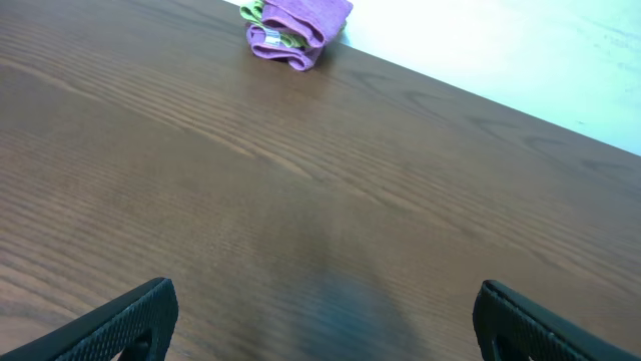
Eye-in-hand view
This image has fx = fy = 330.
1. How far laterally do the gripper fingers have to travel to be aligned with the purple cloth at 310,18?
left: 16 mm
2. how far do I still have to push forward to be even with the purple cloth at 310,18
390 mm
